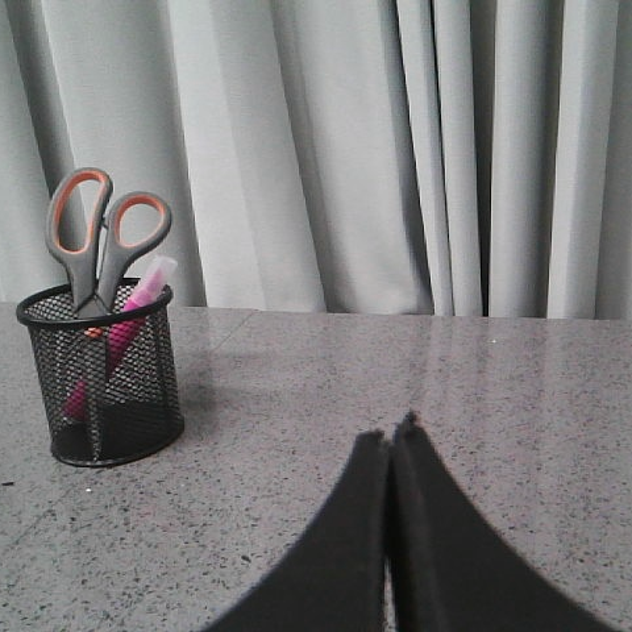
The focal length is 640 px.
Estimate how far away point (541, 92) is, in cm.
58.8
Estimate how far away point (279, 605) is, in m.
0.065
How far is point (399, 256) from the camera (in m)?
0.680
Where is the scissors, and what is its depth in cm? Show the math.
Location: (94, 292)
Opposite edges: (48, 206), (129, 264)
Size in pixels = sqrt((129 - 48)^2 + (264 - 206)^2) = 100 px
Actual size ≈ 6.9 cm
Distance from the camera = focal length * actual size / size in pixels = 640 * 6.9 / 100 = 44.2 cm
